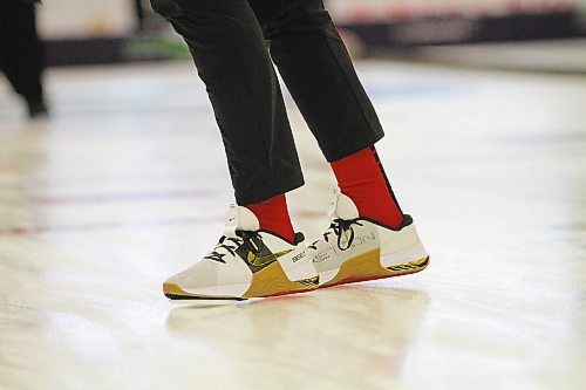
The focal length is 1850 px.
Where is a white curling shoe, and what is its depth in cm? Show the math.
Location: (245, 265)
Edges: (163, 284), (305, 254)
Size in the image = sqrt((305 - 163)^2 + (284 - 254)^2) = 145 px
Actual size ≈ 26.3 cm
Distance from the camera = focal length * actual size / size in the image = 1850 * 26.3 / 145 = 335.6 cm
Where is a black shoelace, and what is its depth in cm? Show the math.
Location: (236, 244)
Edges: (204, 258), (261, 238)
Size in the image = sqrt((261 - 204)^2 + (258 - 238)^2) = 60 px
Actual size ≈ 11.1 cm
Distance from the camera = focal length * actual size / size in the image = 1850 * 11.1 / 60 = 342.2 cm
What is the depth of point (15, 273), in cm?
371.2
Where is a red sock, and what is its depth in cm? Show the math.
Location: (368, 186)
Edges: (347, 156), (396, 227)
Size in the image = sqrt((396 - 347)^2 + (227 - 156)^2) = 86 px
Actual size ≈ 16.2 cm
Distance from the camera = focal length * actual size / size in the image = 1850 * 16.2 / 86 = 348.5 cm
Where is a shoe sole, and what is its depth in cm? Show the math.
Location: (257, 287)
Edges: (165, 295), (318, 280)
Size in the image = sqrt((318 - 165)^2 + (295 - 280)^2) = 154 px
Actual size ≈ 27.9 cm
Distance from the camera = focal length * actual size / size in the image = 1850 * 27.9 / 154 = 335.2 cm
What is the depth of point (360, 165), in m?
3.428
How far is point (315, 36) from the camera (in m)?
3.368
